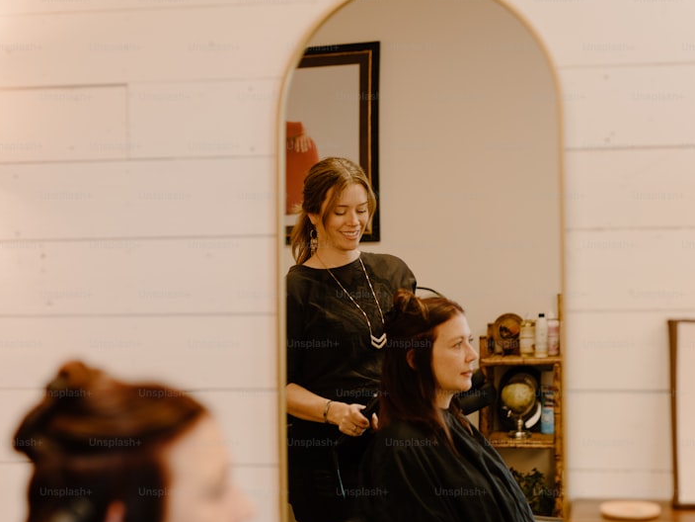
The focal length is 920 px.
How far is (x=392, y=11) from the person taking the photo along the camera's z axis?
1.77 m

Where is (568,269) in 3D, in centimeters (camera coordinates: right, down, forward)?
(41, 2, 172)

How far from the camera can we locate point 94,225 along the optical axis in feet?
6.14

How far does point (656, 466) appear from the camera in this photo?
1.68m

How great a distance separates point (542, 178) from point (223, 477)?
33.1 inches

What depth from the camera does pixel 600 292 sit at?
1708 mm

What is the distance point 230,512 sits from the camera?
1.78 m

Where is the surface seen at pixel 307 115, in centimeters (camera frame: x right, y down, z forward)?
(-8, -28, 178)

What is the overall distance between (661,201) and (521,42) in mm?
396

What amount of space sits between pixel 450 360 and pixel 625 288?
0.35 meters

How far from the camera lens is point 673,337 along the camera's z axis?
166 centimetres

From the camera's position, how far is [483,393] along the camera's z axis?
1699 millimetres

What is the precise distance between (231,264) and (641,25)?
906mm

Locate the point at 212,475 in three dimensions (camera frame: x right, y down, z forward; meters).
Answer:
(-0.26, 0.42, 1.80)

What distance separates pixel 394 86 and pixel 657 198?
535 millimetres

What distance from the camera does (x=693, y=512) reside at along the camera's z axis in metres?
1.60

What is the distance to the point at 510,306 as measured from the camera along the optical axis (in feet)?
5.56

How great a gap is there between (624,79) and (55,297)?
120cm
